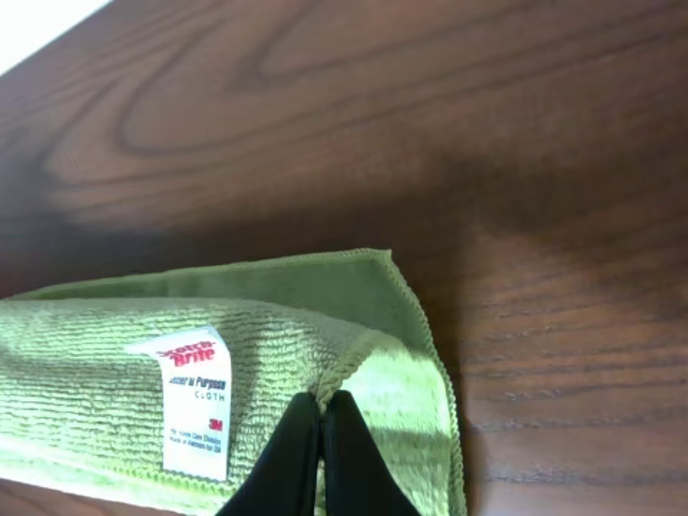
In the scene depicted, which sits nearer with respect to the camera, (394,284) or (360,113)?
(394,284)

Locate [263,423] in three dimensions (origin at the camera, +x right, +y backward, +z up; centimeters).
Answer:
(-2.6, -15.0, -5.4)

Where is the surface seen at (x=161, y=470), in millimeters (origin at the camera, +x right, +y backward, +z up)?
(-63, -157, -74)

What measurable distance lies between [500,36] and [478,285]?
0.101 metres

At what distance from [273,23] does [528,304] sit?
0.627ft

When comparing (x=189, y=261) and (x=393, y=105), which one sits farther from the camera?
(x=189, y=261)

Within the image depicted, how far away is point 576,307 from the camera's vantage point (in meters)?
0.164

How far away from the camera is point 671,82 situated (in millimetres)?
161

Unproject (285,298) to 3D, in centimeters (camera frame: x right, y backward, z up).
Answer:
(-2.6, -20.8, -1.8)

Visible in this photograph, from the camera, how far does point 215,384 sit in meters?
0.154

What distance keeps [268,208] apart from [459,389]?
12.1cm

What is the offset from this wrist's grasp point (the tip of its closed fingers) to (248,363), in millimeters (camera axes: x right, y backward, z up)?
(-26, -56, 0)

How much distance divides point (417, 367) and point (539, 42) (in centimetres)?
13.2

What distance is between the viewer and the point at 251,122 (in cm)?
24.3

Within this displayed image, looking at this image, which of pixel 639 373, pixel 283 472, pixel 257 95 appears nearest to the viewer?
pixel 283 472

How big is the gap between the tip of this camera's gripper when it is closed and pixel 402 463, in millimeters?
81

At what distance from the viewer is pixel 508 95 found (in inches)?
7.27

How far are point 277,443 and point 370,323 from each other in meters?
0.119

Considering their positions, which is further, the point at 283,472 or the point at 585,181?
the point at 585,181

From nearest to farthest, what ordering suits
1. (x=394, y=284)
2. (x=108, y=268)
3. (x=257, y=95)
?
1. (x=394, y=284)
2. (x=257, y=95)
3. (x=108, y=268)

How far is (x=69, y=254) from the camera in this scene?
0.300m

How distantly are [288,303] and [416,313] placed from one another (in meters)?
0.058

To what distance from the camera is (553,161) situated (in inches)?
6.85

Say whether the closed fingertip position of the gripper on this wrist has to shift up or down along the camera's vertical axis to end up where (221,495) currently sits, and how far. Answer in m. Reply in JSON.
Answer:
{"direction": "down", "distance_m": 0.046}

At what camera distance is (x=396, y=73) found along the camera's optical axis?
0.682 feet

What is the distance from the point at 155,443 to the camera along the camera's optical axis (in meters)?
0.157

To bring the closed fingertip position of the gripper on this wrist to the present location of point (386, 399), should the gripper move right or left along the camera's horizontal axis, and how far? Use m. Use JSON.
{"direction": "right", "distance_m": 0.020}
